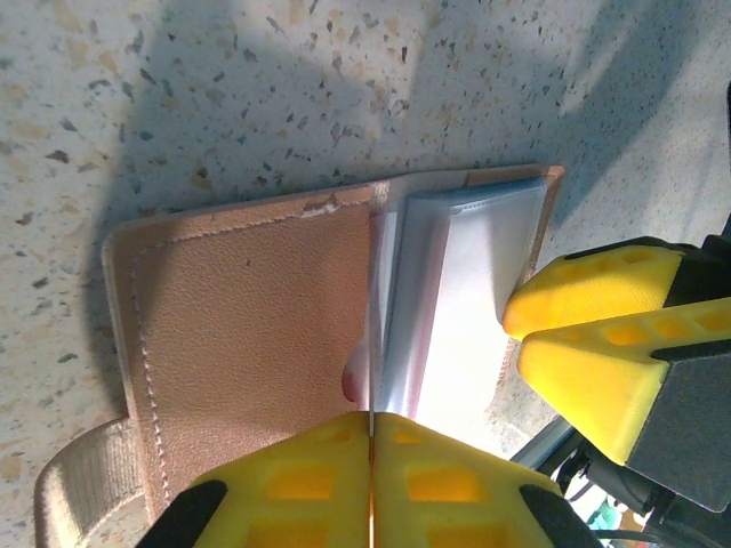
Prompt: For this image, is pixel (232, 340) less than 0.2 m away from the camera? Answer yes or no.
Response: Yes

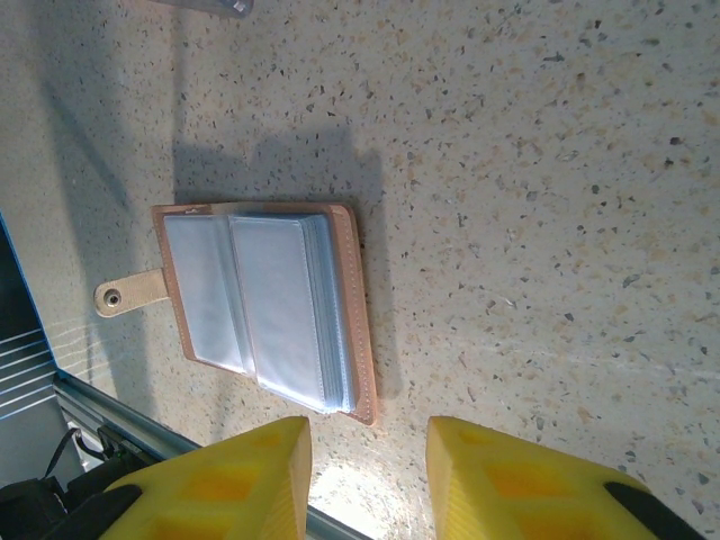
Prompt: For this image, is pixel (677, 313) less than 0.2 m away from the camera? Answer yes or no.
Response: Yes

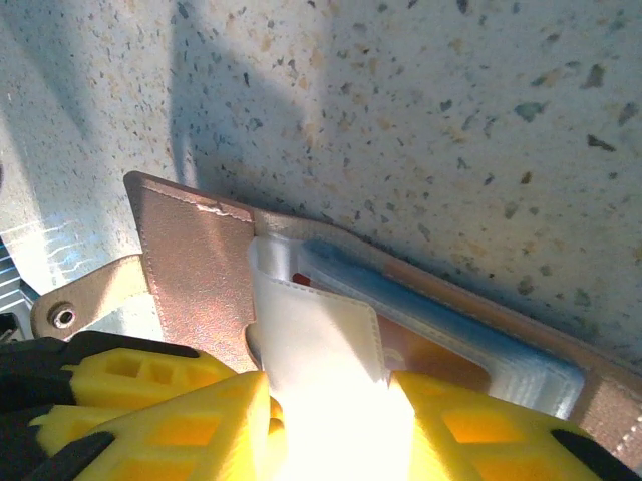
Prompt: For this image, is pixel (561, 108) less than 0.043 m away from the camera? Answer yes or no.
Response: No

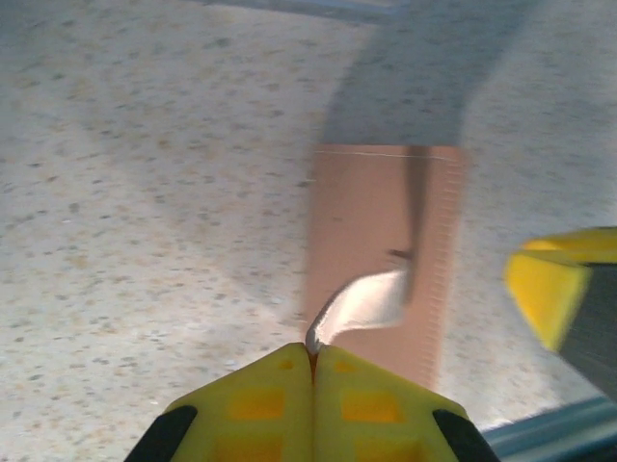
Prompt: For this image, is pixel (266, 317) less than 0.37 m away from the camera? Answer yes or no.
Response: Yes

